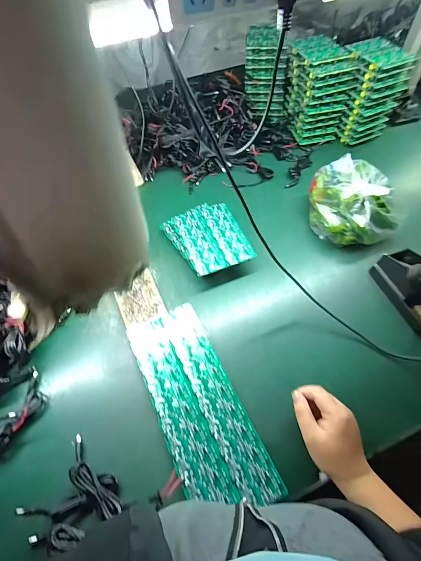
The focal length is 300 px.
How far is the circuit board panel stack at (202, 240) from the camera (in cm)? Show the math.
Edges: (190, 209), (227, 268)
Actual span ≈ 15.2 cm
Span in pixels = √((227 − 190)² + (268 − 209)²) = 70 px
Depth = focal length × actual span ÷ span in pixels = 300 × 15.2 ÷ 70 = 65.1 cm
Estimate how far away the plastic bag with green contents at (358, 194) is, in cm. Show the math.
Edges: (349, 153), (349, 245)
Actual span ≈ 20.2 cm
Span in pixels = 245 − 153 = 92 px
Depth = focal length × actual span ÷ span in pixels = 300 × 20.2 ÷ 92 = 65.9 cm
